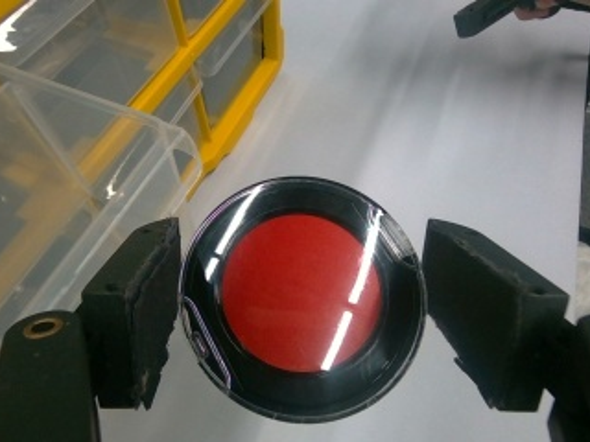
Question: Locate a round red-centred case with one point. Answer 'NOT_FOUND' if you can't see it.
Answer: (303,297)

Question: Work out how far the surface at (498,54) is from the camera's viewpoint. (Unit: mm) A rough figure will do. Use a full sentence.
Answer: The camera sees the surface at (498,54) at a depth of 449 mm.

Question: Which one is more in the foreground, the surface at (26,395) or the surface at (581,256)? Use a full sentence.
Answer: Between the surface at (26,395) and the surface at (581,256), the one closer to the camera is the surface at (26,395).

